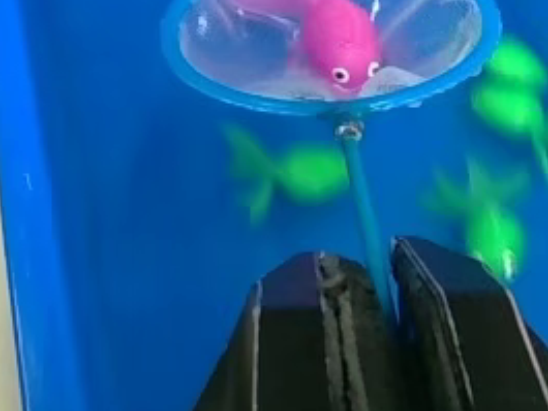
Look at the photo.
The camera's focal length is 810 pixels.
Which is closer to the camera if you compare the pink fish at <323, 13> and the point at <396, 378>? The point at <396, 378>
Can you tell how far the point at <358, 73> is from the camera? 0.173 meters
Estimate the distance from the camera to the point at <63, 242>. 0.169 meters
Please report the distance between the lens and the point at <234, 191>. 0.238 meters
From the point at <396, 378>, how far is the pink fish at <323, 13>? 0.128 meters
